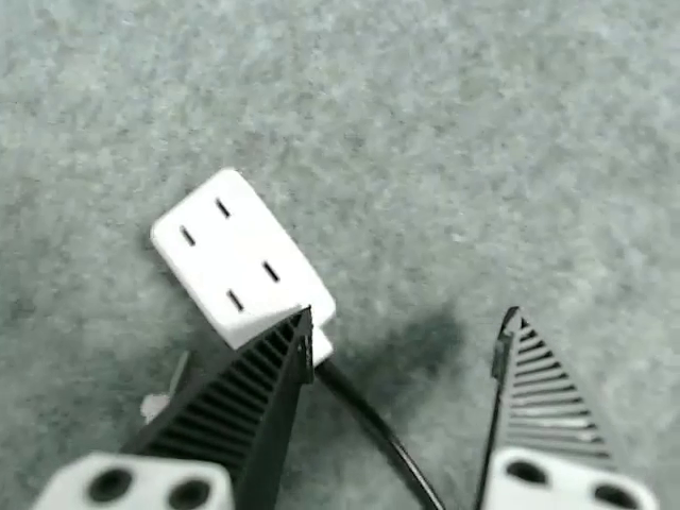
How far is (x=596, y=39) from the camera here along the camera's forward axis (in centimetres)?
14.3

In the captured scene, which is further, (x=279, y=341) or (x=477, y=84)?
(x=477, y=84)

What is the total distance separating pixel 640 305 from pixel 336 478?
3.79 inches

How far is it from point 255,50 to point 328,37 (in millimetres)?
24

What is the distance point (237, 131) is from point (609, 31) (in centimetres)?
11.6

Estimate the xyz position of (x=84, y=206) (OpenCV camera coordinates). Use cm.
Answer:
(-8.1, -1.5, 15.3)

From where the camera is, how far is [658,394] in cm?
12.8

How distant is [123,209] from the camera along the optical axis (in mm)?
151

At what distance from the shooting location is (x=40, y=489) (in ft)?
0.467

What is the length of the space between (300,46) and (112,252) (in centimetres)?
8.7

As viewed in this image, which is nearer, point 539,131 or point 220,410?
point 220,410

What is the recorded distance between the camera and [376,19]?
15.1cm

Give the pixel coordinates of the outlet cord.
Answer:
[371, 425]

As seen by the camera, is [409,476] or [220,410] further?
[409,476]

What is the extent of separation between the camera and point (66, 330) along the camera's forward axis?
0.148m

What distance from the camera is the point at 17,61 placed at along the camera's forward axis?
0.162 metres

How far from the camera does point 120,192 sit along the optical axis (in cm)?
15.2

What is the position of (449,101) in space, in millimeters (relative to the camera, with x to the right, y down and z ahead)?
(33, -46, 145)
